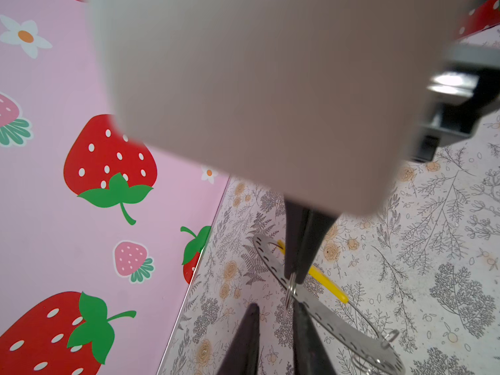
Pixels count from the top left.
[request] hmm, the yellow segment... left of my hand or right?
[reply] right
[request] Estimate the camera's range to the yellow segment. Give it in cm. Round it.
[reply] 34 centimeters
